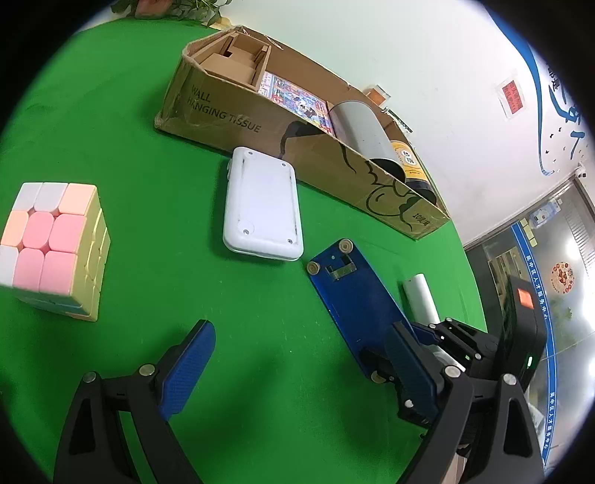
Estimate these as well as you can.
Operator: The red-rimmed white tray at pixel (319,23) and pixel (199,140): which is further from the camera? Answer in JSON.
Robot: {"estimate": null}
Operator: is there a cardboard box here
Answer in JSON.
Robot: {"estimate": true}
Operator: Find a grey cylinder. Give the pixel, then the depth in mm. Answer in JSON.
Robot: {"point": [360, 126], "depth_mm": 258}
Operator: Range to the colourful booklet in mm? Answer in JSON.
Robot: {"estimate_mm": 267}
